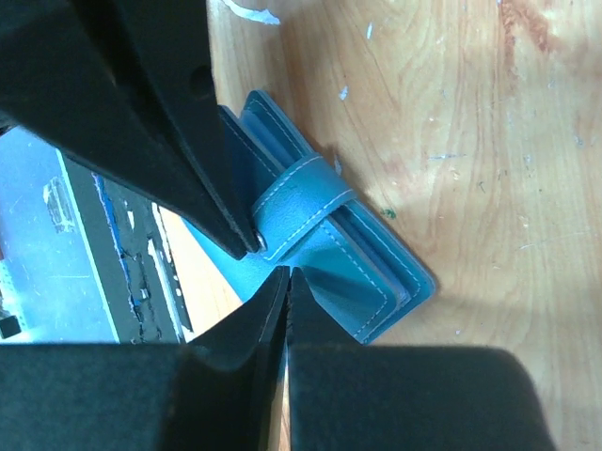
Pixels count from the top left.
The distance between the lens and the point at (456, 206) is 5 inches.
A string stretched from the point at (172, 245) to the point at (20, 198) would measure 11 inches.
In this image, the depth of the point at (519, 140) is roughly 4 inches.
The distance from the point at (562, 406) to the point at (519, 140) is 3 inches.
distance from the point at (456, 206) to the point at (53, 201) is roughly 14 inches
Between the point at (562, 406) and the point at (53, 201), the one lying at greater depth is the point at (53, 201).
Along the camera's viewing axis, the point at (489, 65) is 4 inches out.
